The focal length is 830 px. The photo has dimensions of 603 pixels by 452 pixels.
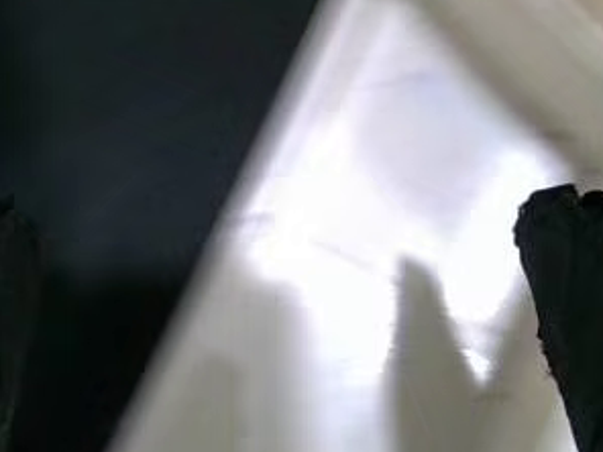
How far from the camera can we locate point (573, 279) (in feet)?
0.311

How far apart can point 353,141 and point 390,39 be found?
0.077 ft

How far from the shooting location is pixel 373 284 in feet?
0.546

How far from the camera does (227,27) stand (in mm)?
176

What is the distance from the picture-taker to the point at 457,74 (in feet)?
0.570

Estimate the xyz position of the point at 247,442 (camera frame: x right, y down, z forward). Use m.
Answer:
(-0.011, 0.040, 0.158)

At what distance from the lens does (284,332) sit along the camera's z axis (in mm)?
162

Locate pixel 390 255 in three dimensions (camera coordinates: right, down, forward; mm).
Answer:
(17, 6, 168)

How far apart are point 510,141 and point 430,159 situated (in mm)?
16

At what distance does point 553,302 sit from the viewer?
0.101 meters

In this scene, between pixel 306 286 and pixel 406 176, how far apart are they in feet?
0.100

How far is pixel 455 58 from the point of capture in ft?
0.571

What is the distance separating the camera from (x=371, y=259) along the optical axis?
167 millimetres

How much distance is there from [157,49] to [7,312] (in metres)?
0.096

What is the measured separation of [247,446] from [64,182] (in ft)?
0.211

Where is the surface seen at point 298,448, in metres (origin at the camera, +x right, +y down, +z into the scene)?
(-0.001, 0.041, 0.160)

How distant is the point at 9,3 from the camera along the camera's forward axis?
17.3cm

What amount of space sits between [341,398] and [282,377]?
0.039ft
